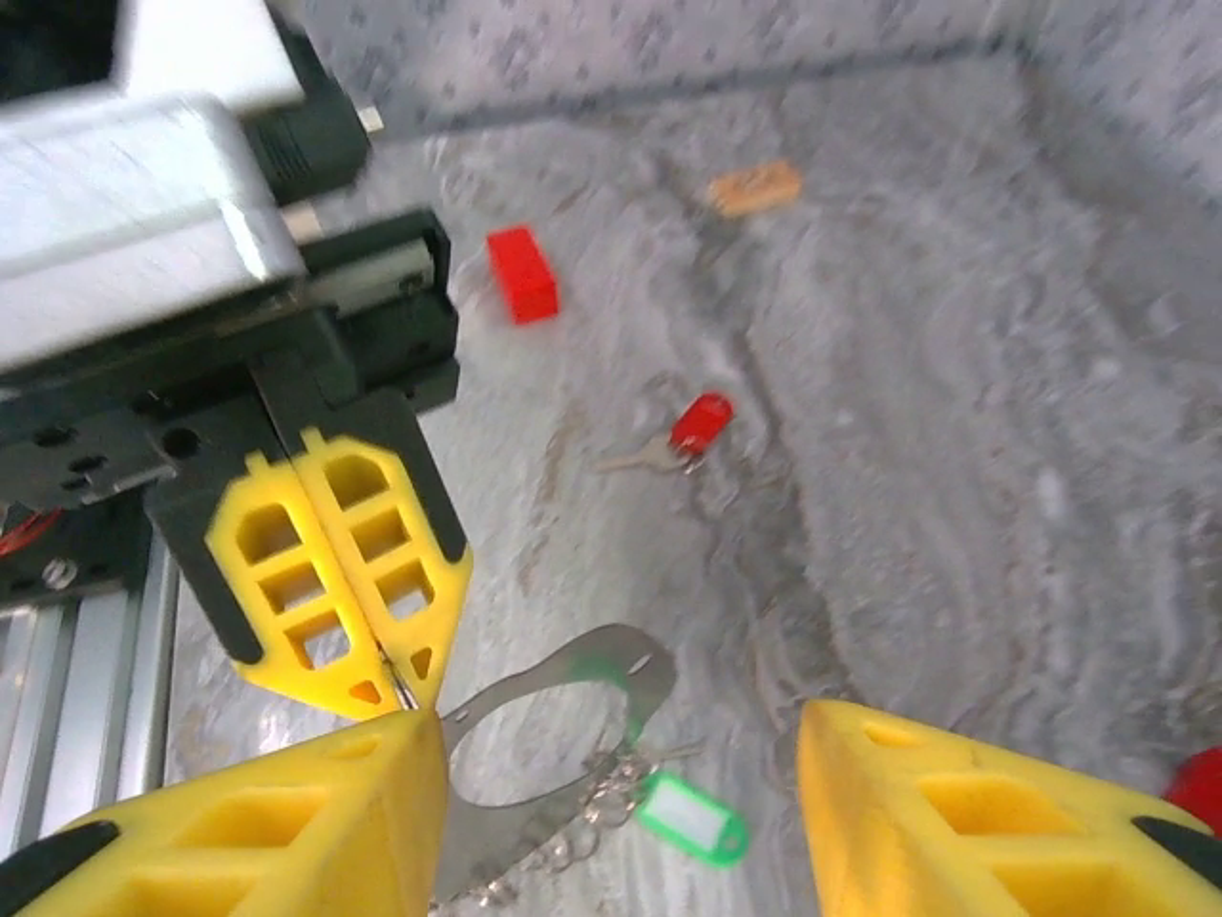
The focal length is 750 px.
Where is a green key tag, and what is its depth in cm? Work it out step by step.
Location: (688, 822)
Opposite edges: (644, 791), (743, 853)
Span in the image = sqrt((743 - 644)^2 + (853 - 791)^2) = 117 px
Real span ≈ 4.6 cm
Distance = focal length * real span / span in the image = 750 * 4.6 / 117 = 29.5 cm
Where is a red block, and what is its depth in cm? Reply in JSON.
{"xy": [516, 274], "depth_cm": 46.2}
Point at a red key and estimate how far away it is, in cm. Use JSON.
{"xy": [692, 428], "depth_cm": 41.6}
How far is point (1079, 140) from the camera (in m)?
0.596
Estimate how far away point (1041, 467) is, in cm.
40.7
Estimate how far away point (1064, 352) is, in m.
0.457
